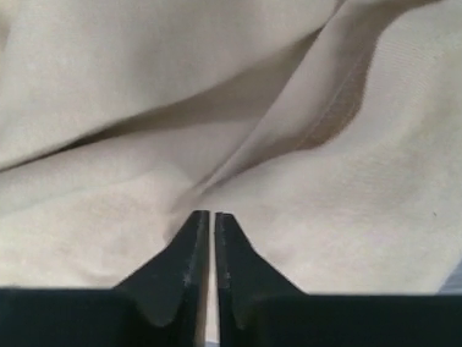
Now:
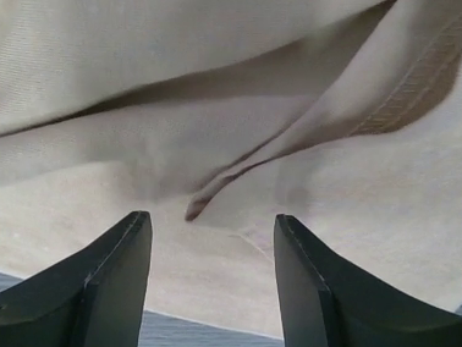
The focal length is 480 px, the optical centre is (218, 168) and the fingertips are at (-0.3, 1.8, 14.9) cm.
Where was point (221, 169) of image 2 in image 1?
[186, 190]
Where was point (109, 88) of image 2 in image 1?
[84, 125]
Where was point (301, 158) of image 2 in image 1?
[253, 174]
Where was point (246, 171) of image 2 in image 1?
[209, 191]
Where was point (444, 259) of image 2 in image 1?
[401, 262]
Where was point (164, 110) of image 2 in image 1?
[133, 141]
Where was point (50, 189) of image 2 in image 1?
[48, 218]
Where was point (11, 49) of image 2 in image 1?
[1, 98]
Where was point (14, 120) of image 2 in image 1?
[7, 157]
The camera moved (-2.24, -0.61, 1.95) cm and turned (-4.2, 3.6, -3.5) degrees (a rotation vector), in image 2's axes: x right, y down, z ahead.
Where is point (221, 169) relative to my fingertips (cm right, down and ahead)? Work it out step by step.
Match in image 1: (186, 190)
Lens distortion: small
Without the rotation = (186, 190) rotated by (4.2, -3.6, 3.5) degrees = (155, 152)
Shift in x = 155 − 221 = -66 px
Pixels from centre = 155 − 218 = -63 px
Depth = (focal length × move right − pixels from centre × move ahead) ÷ shift = (480 × (-2.24) − (-63) × 1.95) ÷ (-66) = (-1075.2 − (-122.85)) ÷ (-66) = -952.35 ÷ (-66) = 14.4 cm
Right of the camera = (x − centre x) × depth ÷ focal length = (221 − 218) × 14.4 ÷ 480 = 0.1 cm
Down from the camera = (y − centre y) × depth ÷ focal length = (169 − 168) × 14.4 ÷ 480 = 0.0 cm
Offset = (right, down, depth) − fingertips = (0.1, 0.0, 14.4) − (-0.3, 1.8, 14.9) = (0.4, -1.8, -0.5) cm
Between the fingers? maybe
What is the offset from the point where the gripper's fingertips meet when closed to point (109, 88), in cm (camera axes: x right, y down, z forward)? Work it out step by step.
Match in image 1: (84, 125)
Lens distortion: small
Without the rotation = (84, 125) rotated by (4.2, -3.6, 3.5) degrees = (53, 79)
Shift in x = 53 − 109 = -56 px
Pixels from centre = 53 − 218 = -165 px
Depth = (focal length × move right − pixels from centre × move ahead) ÷ shift = (480 × (-2.24) − (-165) × 1.95) ÷ (-56) = (-1075.2 − (-321.75)) ÷ (-56) = -753.45 ÷ (-56) = 13.5 cm
Right of the camera = (x − centre x) × depth ÷ focal length = (109 − 218) × 13.5 ÷ 480 = -3.1 cm
Down from the camera = (y − centre y) × depth ÷ focal length = (88 − 168) × 13.5 ÷ 480 = -2.2 cm
Offset = (right, down, depth) − fingertips = (-3.1, -2.2, 13.5) − (-0.3, 1.8, 14.9) = (-2.8, -4.0, -1.4) cm
Between the fingers? no
